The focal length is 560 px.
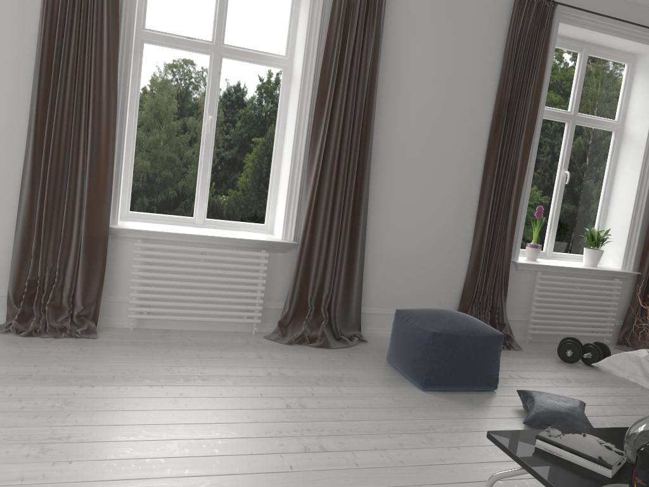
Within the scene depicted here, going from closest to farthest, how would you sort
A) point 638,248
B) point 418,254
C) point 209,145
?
point 209,145
point 418,254
point 638,248

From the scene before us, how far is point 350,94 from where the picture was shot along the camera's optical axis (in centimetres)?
389

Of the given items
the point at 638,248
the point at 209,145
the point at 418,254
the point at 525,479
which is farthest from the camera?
the point at 638,248

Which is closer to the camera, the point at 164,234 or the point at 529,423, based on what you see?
the point at 529,423

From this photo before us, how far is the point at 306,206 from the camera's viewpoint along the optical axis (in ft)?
12.8

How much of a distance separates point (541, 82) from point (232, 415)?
3.40 m

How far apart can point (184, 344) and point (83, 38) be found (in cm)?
194

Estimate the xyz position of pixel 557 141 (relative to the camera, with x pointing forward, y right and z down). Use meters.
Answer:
(5.02, 2.08, -0.91)

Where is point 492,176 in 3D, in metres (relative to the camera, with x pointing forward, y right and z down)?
(4.36, 1.31, -0.52)

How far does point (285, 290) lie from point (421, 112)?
1661mm

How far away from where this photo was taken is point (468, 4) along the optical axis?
4.17 m

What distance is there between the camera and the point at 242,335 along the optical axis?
12.9ft

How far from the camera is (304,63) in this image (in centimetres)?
390

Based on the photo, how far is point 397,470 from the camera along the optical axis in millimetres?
2354

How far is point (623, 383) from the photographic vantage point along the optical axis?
13.0ft

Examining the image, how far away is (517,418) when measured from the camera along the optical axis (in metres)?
3.08

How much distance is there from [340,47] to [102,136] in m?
1.67

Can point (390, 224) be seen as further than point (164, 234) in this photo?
Yes

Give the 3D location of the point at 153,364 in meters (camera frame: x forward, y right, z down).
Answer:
(3.17, -0.96, 0.68)

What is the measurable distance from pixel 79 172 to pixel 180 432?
71.3 inches

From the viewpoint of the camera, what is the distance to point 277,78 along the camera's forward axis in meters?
4.19

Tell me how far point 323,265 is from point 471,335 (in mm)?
1181
